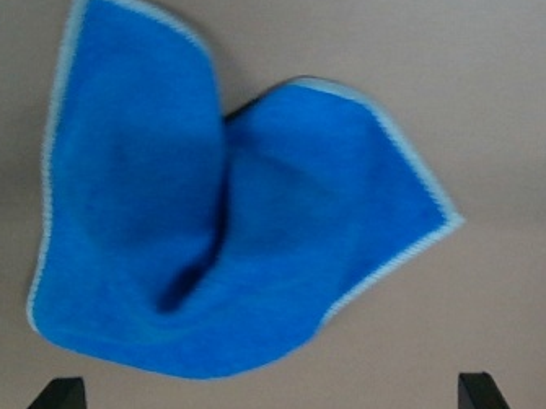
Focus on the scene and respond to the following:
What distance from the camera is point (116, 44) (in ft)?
0.86

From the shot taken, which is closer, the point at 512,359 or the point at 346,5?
the point at 346,5

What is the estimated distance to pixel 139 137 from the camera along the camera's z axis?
265 millimetres

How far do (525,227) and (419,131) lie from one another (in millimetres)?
77

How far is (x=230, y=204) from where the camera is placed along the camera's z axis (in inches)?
10.38

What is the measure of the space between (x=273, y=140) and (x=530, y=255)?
148 mm

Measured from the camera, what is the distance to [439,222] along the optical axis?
30.5cm

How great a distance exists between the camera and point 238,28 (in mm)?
265

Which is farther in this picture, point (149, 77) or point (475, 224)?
point (475, 224)

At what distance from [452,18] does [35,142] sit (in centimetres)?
19.3

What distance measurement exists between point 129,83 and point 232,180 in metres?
0.06

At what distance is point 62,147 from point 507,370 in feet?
0.85

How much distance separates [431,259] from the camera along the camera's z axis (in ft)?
1.04

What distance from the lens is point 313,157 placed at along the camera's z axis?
0.887ft

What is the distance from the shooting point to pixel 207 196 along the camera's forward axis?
0.26 m

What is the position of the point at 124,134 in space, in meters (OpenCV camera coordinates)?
(-0.061, -0.030, 0.266)

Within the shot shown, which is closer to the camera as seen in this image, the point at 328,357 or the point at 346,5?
the point at 346,5

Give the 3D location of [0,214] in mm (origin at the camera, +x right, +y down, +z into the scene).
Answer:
(-127, 4, 306)

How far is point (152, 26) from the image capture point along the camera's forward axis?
10.24 inches

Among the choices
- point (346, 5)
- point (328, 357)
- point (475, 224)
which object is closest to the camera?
point (346, 5)

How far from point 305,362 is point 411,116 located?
14.7 centimetres

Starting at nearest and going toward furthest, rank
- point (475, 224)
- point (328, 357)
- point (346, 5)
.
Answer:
point (346, 5)
point (475, 224)
point (328, 357)

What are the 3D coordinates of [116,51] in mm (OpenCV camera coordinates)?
(-65, -64, 264)
